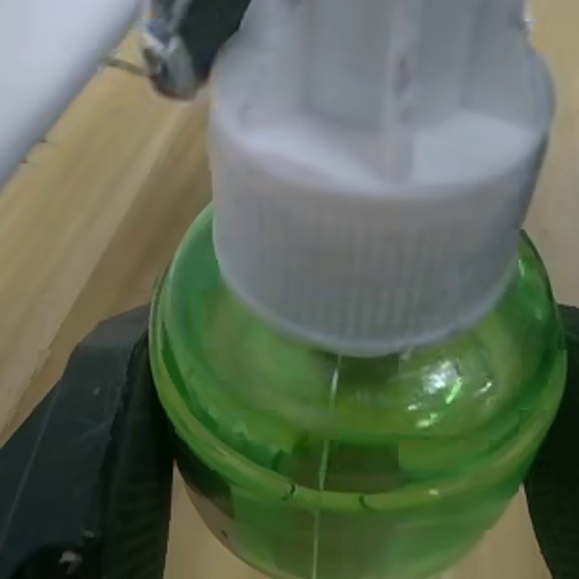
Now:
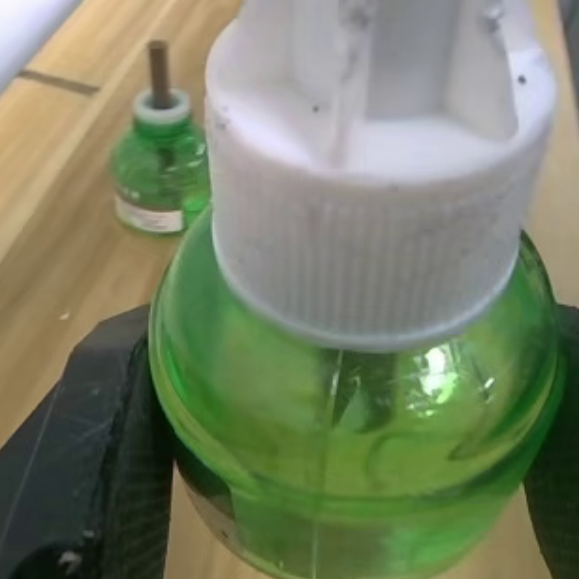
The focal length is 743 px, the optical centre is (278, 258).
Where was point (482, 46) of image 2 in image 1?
moved
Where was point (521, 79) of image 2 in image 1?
moved
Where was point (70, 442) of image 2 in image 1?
on the gripper
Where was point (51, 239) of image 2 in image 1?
[150, 235]
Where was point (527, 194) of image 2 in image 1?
on the gripper
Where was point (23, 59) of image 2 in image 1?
[104, 45]
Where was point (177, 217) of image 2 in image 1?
hidden
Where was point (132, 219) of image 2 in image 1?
hidden
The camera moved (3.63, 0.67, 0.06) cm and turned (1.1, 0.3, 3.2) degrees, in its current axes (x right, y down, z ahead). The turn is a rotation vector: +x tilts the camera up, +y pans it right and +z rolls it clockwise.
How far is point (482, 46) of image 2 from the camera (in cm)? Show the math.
In image 1: it moved, so can't triangulate
Estimated depth ≈ 5.3 cm
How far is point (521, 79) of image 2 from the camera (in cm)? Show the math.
In image 1: it moved, so can't triangulate
Estimated depth ≈ 5.5 cm
